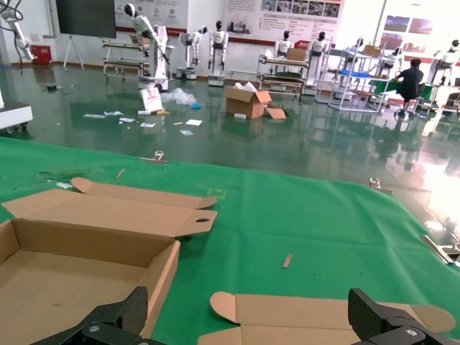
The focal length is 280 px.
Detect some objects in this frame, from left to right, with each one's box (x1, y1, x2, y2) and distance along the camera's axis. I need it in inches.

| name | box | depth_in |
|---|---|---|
| open cardboard box | [0, 178, 216, 345] | 16.1 |
| white humanoid robot | [0, 0, 36, 130] | 101.0 |
| red box | [31, 45, 52, 65] | 220.1 |
| black display screen | [56, 0, 116, 38] | 212.4 |
| white humanoid robot | [124, 4, 169, 91] | 198.5 |
| small cardboard scrap | [139, 88, 163, 111] | 153.8 |
| clear plastic bag | [160, 88, 197, 106] | 184.5 |
| white humanoid robot | [176, 27, 208, 80] | 218.9 |
| brown cardboard box | [198, 292, 455, 345] | 13.5 |
| white humanoid robot | [208, 21, 229, 87] | 210.6 |
| brown cardboard box | [224, 87, 272, 119] | 159.9 |
| wall poster | [224, 0, 345, 42] | 211.7 |
| brown cardboard box | [287, 48, 306, 61] | 206.3 |
| white humanoid robot | [306, 32, 328, 86] | 202.7 |
| brown cardboard box | [363, 45, 382, 58] | 190.1 |
| white humanoid robot | [427, 40, 460, 86] | 183.6 |

